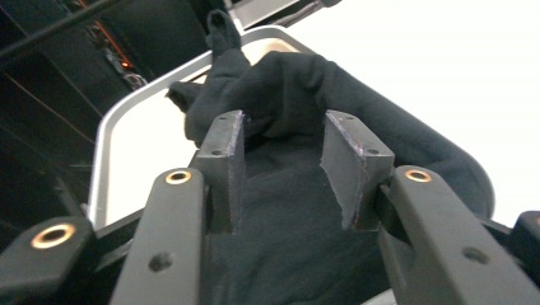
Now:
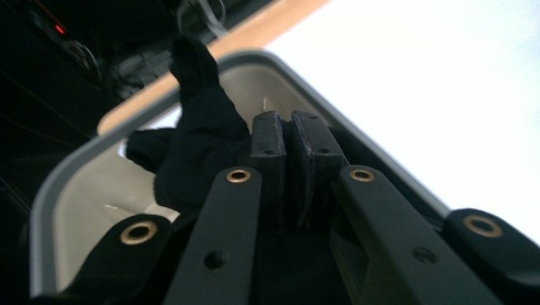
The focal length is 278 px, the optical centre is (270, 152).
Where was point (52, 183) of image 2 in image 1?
[114, 113]
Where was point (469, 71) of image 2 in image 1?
[449, 53]
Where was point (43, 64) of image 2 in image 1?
[109, 87]
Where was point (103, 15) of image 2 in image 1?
[161, 52]
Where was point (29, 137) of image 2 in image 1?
[87, 146]
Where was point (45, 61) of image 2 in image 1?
[110, 85]
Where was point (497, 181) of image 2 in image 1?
[463, 126]
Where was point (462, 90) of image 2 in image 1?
[442, 66]
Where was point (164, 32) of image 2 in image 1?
hidden
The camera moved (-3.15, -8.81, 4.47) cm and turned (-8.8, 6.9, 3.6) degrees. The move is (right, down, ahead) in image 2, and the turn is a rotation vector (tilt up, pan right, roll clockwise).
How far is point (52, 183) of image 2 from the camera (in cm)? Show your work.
In image 1: (114, 113)
Lens distortion: small
Without the rotation = (114, 113) rotated by (8.8, -6.9, -3.6) degrees = (56, 75)
Disparity in y = 75 − 183 = -108 px
Pixels from centre = 75 − 152 = -77 px
Depth = (focal length × move down − pixels from centre × move ahead) / disparity = (278 × (-8.81) − (-77) × 4.47) / (-108) = (-2449.18 − (-344.19)) / (-108) = -2104.99 / (-108) = 19.5 cm
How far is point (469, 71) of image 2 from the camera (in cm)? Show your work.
In image 1: (449, 53)
Lens distortion: small
Without the rotation = (449, 53) rotated by (8.8, -6.9, -3.6) degrees = (408, 0)
Disparity in y = 0 − 71 = -71 px
Pixels from centre = 0 − 152 = -152 px
Depth = (focal length × move down − pixels from centre × move ahead) / disparity = (278 × (-8.81) − (-152) × 4.47) / (-71) = (-2449.18 − (-679.44)) / (-71) = -1769.74 / (-71) = 24.9 cm
